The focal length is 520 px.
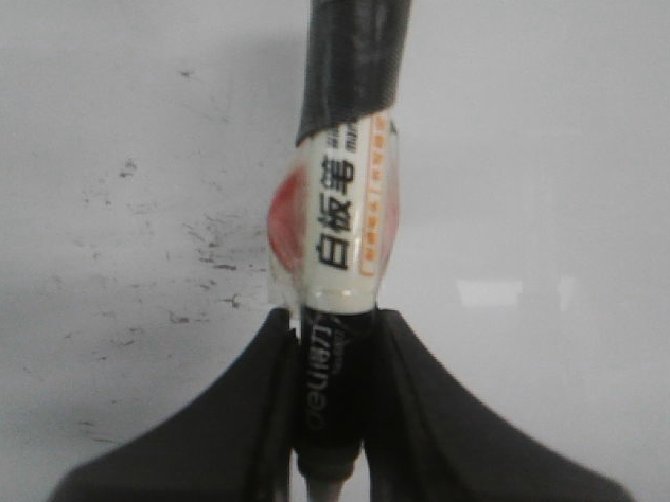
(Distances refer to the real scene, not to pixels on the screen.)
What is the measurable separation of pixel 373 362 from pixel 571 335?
0.495ft

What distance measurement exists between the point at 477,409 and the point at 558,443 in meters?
0.215

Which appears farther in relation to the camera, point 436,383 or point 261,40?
point 261,40

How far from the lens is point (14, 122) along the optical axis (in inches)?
6.77

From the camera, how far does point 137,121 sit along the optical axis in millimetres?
172

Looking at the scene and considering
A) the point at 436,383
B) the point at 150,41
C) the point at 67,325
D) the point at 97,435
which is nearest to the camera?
the point at 436,383

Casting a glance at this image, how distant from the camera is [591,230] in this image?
19.8cm

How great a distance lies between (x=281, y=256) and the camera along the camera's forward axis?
113mm

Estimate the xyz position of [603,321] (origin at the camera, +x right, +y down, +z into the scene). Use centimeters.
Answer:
(11.3, 3.0, 22.2)

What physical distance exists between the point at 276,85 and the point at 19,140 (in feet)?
0.292

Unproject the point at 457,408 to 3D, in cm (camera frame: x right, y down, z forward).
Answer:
(1.9, 2.4, 8.1)

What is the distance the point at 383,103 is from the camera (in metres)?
0.096

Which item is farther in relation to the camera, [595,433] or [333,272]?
[595,433]

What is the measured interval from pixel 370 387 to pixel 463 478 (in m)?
0.049

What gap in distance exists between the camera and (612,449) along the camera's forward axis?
26.7 cm

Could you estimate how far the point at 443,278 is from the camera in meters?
0.209

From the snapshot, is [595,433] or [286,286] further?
[595,433]

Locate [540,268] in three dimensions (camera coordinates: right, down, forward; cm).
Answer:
(8.1, 0.7, 20.7)

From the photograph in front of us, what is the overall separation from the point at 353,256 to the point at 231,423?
0.128ft

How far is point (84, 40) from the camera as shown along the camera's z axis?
6.22 inches

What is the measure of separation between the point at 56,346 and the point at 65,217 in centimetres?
6.6

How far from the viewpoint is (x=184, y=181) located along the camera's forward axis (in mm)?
184

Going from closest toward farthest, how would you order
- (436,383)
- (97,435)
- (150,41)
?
1. (436,383)
2. (150,41)
3. (97,435)
